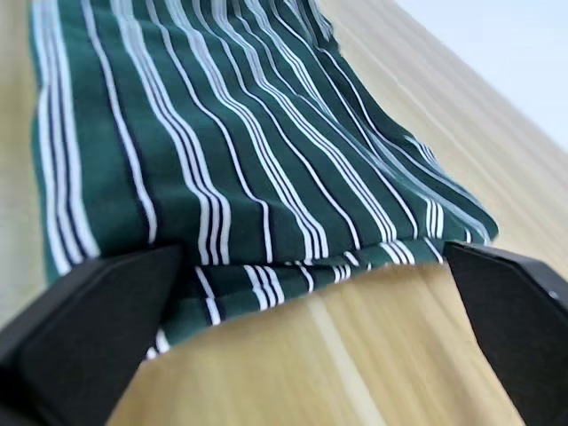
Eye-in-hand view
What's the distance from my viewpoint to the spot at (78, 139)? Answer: Around 4.3 inches.
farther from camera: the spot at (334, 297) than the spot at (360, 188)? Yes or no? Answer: No.
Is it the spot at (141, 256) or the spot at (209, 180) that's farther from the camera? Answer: I think the spot at (209, 180).
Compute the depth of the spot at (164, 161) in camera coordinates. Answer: 4.5 inches or so.
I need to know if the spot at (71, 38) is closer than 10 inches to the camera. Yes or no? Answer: Yes.
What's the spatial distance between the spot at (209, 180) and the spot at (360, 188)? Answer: They're about 3.4 inches apart.
